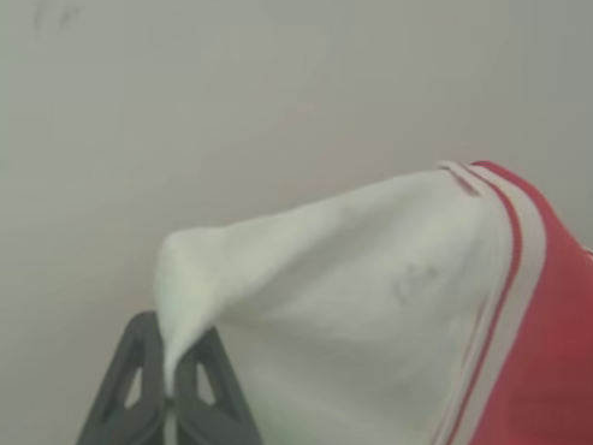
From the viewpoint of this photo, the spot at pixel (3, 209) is 30 centimeters away.
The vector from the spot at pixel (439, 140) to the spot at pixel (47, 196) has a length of 23 centimeters.
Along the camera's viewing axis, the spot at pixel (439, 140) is 38 centimeters out.
